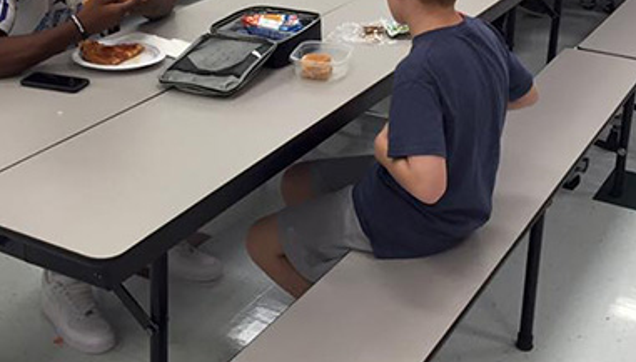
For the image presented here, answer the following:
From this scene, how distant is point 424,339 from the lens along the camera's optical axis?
6.24 feet

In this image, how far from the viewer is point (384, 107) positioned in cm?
446

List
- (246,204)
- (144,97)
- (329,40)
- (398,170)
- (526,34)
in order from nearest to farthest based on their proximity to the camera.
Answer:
1. (398,170)
2. (144,97)
3. (329,40)
4. (246,204)
5. (526,34)

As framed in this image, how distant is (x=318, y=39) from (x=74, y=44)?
0.65 m

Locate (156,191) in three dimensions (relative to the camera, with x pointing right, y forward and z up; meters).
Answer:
(-0.31, 1.88, -0.02)

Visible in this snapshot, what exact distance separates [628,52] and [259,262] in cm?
188

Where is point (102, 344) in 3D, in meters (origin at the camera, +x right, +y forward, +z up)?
(-0.57, 2.61, -0.43)

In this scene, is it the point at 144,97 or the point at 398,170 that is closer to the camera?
the point at 398,170

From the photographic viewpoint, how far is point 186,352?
263cm

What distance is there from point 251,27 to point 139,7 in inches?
12.7

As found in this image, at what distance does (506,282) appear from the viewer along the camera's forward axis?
303cm

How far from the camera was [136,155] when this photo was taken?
2019mm

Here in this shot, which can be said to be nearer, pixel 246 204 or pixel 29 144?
pixel 29 144

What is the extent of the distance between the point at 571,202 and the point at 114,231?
223cm

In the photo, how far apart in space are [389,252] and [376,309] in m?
0.22

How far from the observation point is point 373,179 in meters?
2.26

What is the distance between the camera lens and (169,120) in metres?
2.19

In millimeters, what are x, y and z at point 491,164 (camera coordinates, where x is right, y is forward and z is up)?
(388, 2219, 38)

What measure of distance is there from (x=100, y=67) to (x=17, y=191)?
26.5 inches

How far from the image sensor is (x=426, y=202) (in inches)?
78.5

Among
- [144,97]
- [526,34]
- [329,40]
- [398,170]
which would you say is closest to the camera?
[398,170]

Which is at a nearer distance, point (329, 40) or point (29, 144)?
point (29, 144)

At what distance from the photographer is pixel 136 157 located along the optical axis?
2.01 meters
